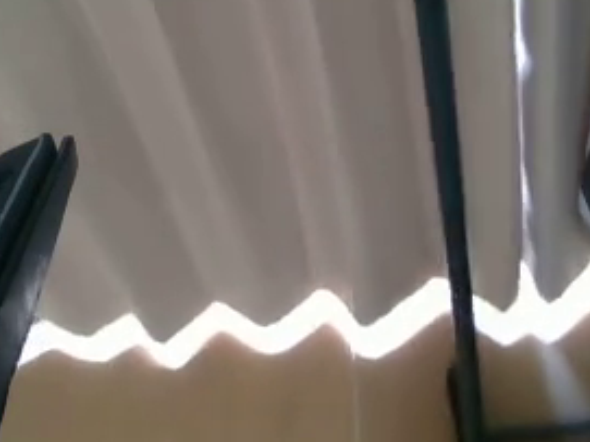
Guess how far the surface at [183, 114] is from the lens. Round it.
0.97 m.
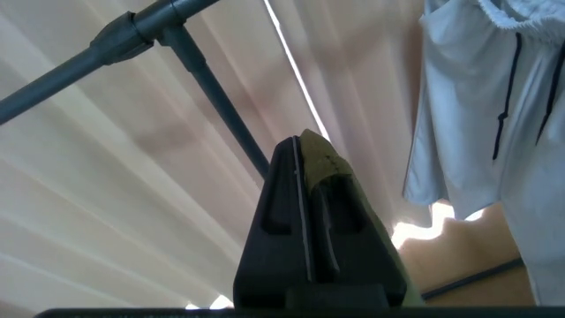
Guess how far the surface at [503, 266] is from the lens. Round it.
0.93 m.
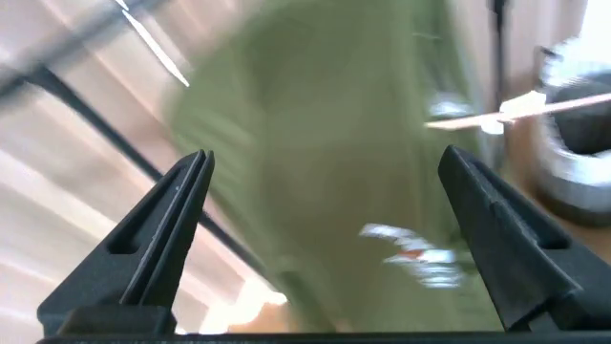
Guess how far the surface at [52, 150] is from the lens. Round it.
0.73 m.
